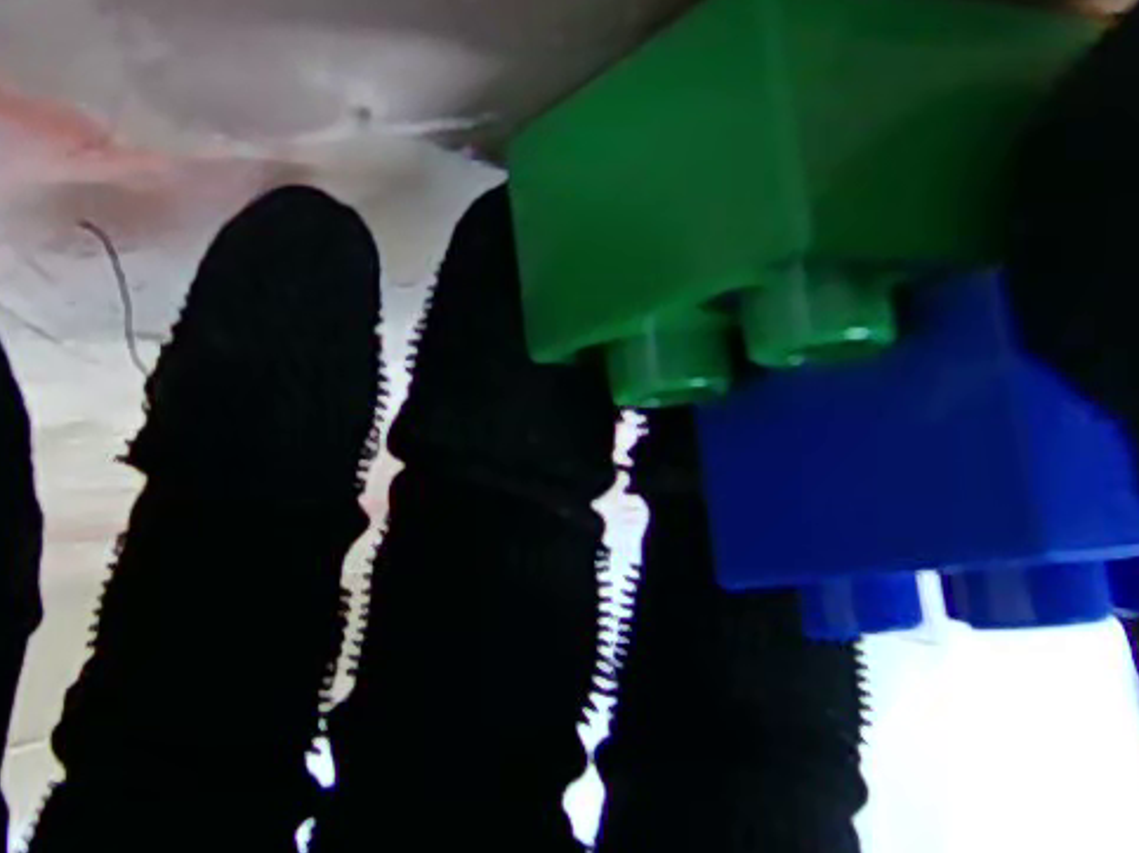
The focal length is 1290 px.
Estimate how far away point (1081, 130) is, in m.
0.076
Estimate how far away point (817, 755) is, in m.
0.108
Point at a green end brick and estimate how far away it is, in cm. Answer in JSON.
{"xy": [765, 170], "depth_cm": 8.1}
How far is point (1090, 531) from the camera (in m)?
0.081
